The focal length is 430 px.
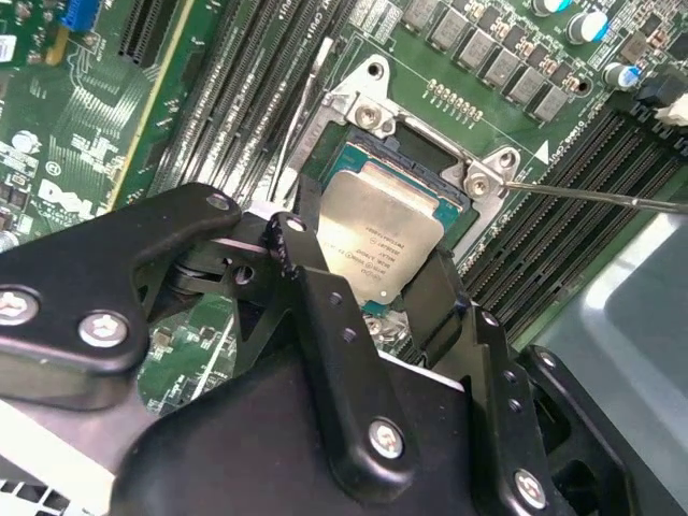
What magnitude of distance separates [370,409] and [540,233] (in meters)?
0.126

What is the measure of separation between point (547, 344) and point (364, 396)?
14.5cm

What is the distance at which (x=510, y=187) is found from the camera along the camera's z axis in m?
0.154

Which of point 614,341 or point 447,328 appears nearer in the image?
point 447,328

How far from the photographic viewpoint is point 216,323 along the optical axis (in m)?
0.186

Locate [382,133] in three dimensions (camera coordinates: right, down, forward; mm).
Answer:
(14, -42, 146)

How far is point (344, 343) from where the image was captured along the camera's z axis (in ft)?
0.247

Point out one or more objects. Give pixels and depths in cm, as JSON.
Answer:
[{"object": "thin metal lever rod", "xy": [603, 195], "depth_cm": 11.2}]

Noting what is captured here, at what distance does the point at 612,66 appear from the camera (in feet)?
0.456

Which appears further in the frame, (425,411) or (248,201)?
(248,201)

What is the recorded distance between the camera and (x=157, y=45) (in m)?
0.135

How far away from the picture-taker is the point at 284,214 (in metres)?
0.115

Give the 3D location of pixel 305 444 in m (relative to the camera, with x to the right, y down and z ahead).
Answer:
(-0.005, 0.028, 0.062)

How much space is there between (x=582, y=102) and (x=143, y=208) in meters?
0.143

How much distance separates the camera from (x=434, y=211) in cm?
15.1

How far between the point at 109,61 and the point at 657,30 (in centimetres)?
17.9

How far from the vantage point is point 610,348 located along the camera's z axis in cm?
15.8
